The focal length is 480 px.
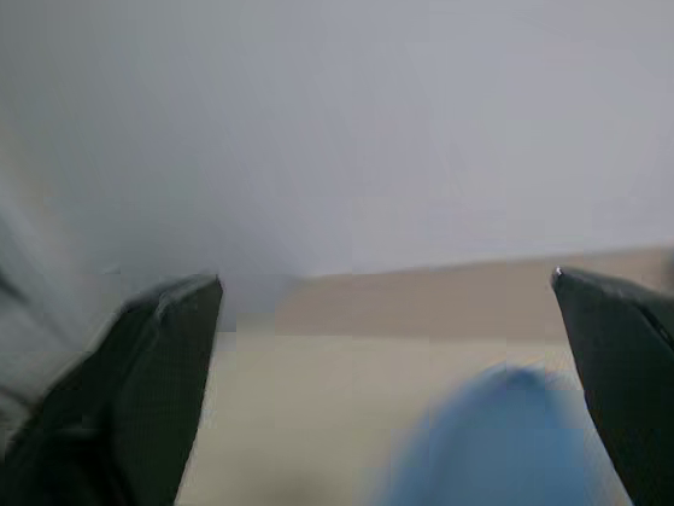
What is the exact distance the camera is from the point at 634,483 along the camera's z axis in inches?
2.90

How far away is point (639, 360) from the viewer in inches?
2.80

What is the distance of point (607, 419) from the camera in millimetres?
81

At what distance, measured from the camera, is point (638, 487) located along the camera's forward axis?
73 millimetres

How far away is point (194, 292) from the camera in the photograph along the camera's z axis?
8.4cm

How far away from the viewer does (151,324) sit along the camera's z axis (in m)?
0.070

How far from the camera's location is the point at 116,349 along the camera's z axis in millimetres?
65

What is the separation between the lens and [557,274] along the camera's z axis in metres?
0.102

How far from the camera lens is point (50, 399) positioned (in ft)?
0.193

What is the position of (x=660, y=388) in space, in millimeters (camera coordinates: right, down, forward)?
(47, 20, 67)
